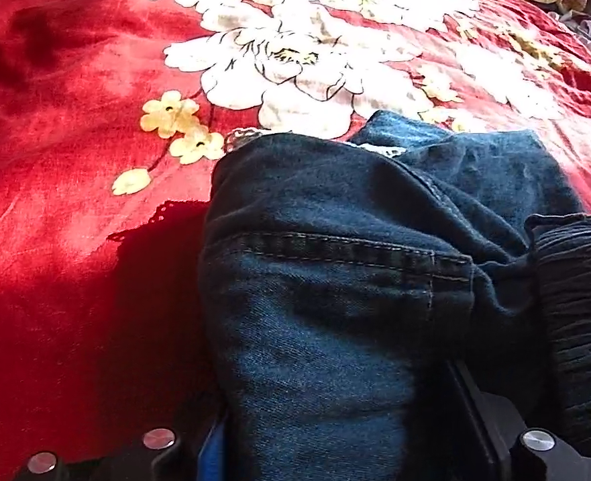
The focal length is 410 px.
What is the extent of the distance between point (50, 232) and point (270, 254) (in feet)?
0.309

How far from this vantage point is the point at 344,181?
0.114 m

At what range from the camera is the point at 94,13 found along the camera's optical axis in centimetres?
21.6

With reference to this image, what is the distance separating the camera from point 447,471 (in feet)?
0.294

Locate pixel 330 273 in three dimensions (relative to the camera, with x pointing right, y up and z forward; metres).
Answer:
(0.008, -0.008, 0.101)

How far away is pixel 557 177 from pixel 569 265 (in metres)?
0.085

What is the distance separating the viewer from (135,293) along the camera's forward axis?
12.9 cm

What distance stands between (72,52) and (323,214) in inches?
7.97

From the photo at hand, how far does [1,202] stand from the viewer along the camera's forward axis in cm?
14.2

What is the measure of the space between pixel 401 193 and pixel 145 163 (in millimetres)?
110

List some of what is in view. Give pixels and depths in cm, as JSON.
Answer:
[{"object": "red floral blanket", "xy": [12, 236], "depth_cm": 13.3}]

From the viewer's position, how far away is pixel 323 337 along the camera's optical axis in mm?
96

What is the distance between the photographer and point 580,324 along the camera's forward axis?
94 mm

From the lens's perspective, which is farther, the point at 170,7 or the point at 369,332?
the point at 170,7

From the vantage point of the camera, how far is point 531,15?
52.2 cm

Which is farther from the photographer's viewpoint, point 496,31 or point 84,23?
point 496,31

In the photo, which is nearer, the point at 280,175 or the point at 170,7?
the point at 280,175

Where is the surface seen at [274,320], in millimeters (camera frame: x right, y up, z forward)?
(-5, -19, 96)
